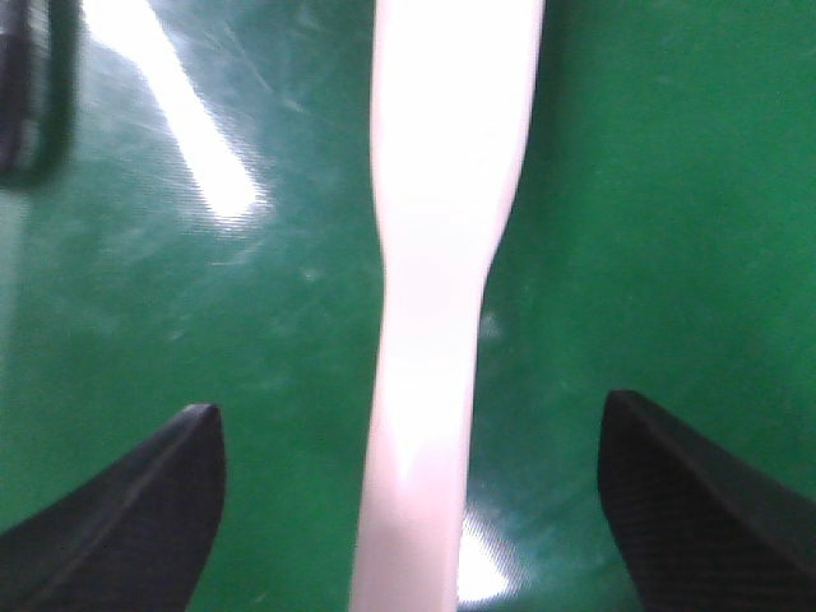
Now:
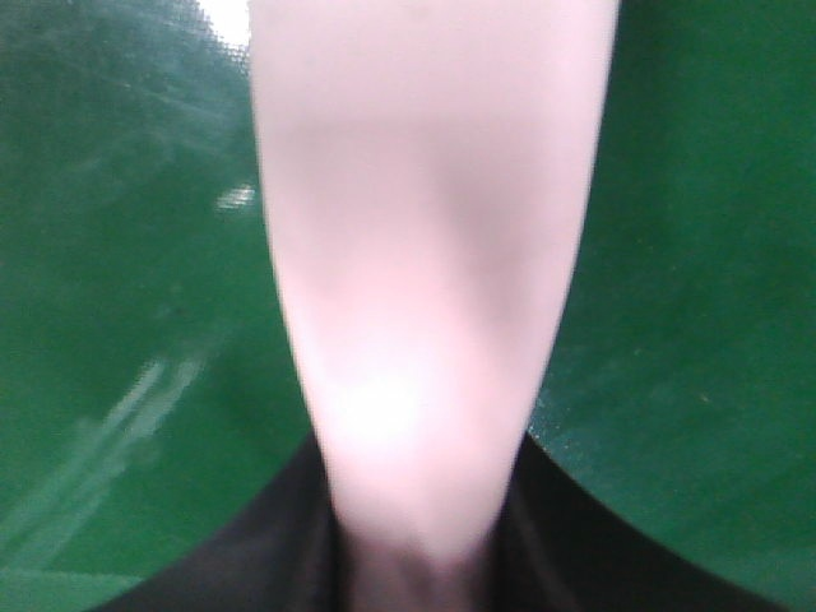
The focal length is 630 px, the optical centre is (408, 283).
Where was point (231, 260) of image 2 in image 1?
[210, 299]
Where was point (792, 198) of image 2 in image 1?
[602, 237]
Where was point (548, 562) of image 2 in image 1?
on the gripper
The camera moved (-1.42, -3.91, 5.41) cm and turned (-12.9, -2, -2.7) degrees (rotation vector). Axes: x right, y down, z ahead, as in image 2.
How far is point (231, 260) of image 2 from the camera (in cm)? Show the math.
Same point in image 1: (210, 299)
Lens distortion: small
With the camera's turn undone = (210, 299) rotated by (12.9, 2, 2.7) degrees = (233, 147)
Parallax in y = 147 − 260 = -113 px
Pixels from centre = 147 − 283 = -136 px
Depth = (focal length × move down − pixels from centre × move ahead) / parallax = (630 × (-3.91) − (-136) × 5.41) / (-113) = (-2463.3 − (-735.76)) / (-113) = -1727.54 / (-113) = 15.3 cm
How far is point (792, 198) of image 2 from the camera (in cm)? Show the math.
Same point in image 1: (602, 237)
Lens distortion: small
With the camera's turn undone = (602, 237) rotated by (12.9, 2, 2.7) degrees = (641, 99)
Parallax in x = 641 − 792 = -151 px
Pixels from centre = 641 − 408 = 233 px
Depth = (focal length × move right − pixels from centre × move ahead) / parallax = (630 × (-1.42) − 233 × 5.41) / (-151) = (-894.6 − 1260.53) / (-151) = -2155.13 / (-151) = 14.3 cm
